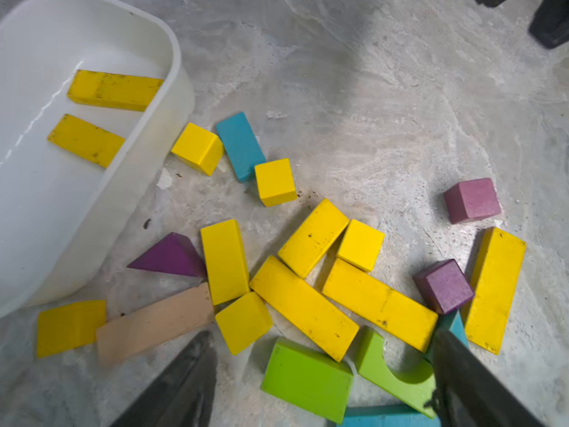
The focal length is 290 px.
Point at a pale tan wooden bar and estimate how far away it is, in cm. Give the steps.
Location: (156, 323)
Opposite edges: (146, 306), (162, 343)
Size in the image = √((162 - 146)² + (343 - 306)²) = 40 px
Real size ≈ 3.0 cm
Distance from the camera = focal length × real size / size in the image = 290 × 3.0 / 40 = 21.8 cm
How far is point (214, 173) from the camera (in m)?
0.272
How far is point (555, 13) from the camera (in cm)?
10.2
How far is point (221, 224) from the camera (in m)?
0.244
